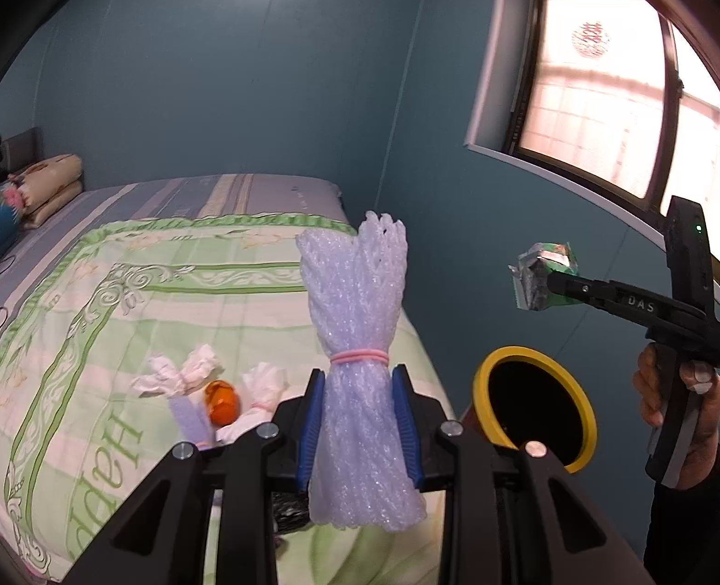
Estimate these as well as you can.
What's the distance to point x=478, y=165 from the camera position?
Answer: The depth is 83.0 cm.
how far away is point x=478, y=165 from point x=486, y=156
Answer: It comes to 5.2 cm.
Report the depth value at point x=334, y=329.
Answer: Point x=334, y=329 sits about 12.5 cm away.
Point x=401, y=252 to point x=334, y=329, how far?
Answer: approx 5.0 cm
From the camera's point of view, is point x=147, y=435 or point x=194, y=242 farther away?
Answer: It's point x=194, y=242.
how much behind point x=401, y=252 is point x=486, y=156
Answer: By about 64.4 cm.
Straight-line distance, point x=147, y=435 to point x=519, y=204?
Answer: Just about 93.0 cm.
